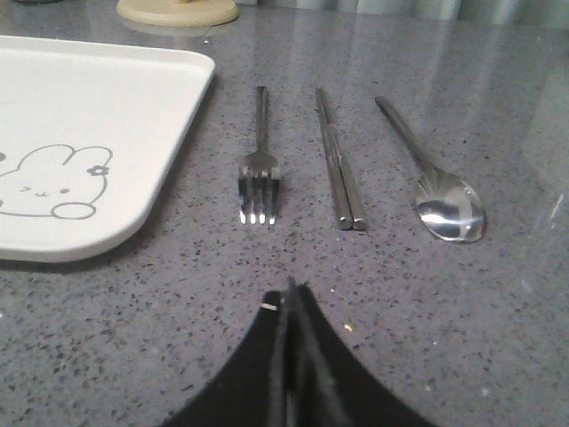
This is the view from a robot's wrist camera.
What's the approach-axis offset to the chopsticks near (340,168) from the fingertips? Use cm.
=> 15.7 cm
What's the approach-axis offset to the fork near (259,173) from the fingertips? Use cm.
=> 13.4 cm
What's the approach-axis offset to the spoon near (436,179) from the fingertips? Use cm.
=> 15.4 cm
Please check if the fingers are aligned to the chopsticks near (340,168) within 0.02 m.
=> no
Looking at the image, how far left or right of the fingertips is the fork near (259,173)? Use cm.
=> left by 1.7 cm
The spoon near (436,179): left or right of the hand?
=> right
